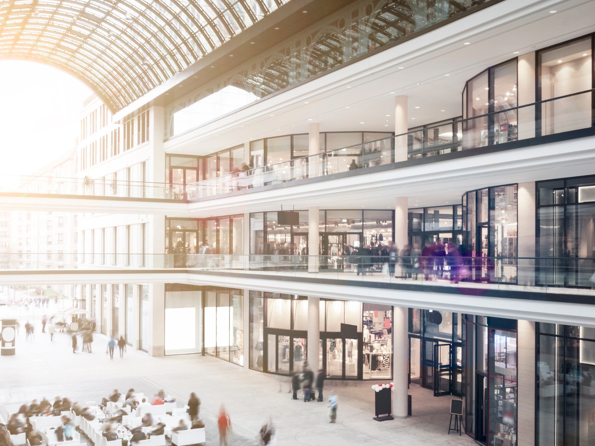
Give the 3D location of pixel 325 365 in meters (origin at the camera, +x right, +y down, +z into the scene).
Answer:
(1.15, 5.99, 26.82)

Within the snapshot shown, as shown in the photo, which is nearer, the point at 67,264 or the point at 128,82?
the point at 67,264

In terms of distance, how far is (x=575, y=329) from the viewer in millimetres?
14841

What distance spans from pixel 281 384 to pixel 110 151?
24.0 metres

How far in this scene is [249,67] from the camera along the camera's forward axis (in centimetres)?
2703

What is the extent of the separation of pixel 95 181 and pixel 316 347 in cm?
1352

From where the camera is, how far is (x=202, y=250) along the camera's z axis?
103 ft

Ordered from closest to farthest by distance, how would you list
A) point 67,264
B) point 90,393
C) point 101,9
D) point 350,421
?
point 350,421 → point 90,393 → point 67,264 → point 101,9

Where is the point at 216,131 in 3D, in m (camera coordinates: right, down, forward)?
(-3.74, -4.20, 29.09)

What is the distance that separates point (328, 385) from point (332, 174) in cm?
928

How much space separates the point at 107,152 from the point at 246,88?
65.5 feet

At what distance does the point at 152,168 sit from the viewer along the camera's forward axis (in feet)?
114

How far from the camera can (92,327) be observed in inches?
1634

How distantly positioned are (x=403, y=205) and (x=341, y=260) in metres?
2.72

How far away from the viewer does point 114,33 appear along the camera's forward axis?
36.3m

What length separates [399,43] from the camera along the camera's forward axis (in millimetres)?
17321

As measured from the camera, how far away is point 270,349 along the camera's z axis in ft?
95.1

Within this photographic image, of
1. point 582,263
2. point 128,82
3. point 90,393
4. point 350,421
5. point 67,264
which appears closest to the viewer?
point 582,263

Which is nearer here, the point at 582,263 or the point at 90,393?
the point at 582,263

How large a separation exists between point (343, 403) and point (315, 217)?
7149 mm

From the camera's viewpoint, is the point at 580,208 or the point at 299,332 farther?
the point at 299,332

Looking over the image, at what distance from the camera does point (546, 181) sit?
15.9 meters

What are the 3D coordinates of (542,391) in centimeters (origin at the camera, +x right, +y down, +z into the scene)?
(597, 411, 1570)
